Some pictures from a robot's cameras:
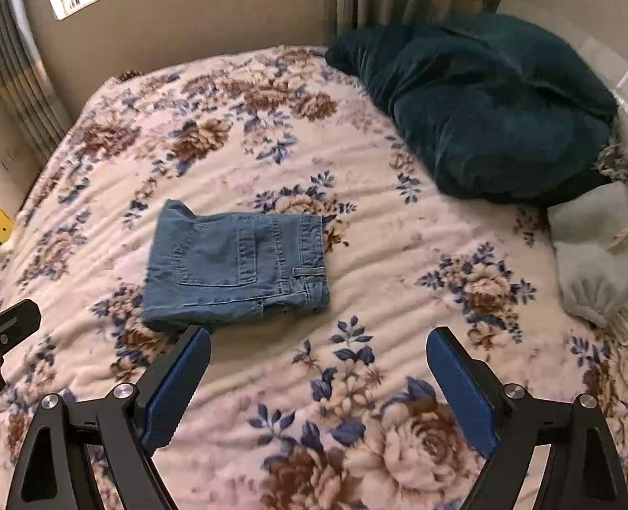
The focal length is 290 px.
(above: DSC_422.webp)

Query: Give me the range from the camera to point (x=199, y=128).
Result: 627 millimeters.
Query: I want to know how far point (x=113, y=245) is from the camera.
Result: 447 millimeters.
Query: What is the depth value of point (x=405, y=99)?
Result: 553 millimeters.
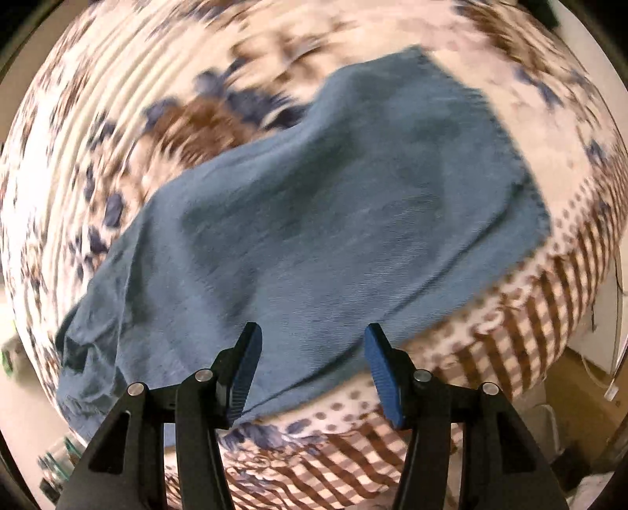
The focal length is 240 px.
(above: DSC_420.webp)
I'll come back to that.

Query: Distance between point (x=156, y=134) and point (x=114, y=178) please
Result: 88 millimeters.
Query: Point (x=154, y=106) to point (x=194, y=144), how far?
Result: 120 millimeters.
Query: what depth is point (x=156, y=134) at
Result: 223 millimeters.
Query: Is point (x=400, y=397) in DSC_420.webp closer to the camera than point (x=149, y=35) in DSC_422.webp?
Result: Yes.
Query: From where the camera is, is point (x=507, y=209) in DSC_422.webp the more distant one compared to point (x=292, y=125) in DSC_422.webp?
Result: No.
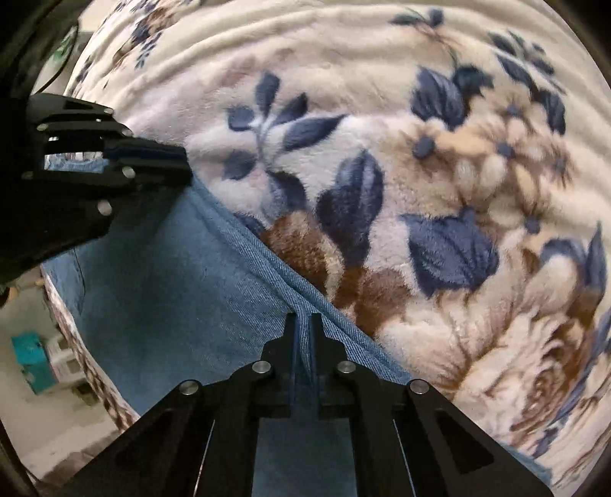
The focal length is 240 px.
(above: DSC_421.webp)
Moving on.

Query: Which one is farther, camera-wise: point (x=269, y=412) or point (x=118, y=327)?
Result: Point (x=118, y=327).
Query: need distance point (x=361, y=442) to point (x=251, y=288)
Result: 94 millimeters.
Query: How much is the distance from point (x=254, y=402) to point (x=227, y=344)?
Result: 73 millimeters.
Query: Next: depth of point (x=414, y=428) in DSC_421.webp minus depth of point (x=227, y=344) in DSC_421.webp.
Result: -77 millimeters.
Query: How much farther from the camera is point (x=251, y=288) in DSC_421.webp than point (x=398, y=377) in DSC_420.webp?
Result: 50 millimeters.
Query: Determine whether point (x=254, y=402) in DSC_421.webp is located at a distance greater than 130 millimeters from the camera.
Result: No.
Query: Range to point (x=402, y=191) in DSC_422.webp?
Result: 516 millimeters.
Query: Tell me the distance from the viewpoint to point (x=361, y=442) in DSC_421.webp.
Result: 49 millimeters.
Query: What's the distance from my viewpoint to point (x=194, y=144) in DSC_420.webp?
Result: 218 millimeters.
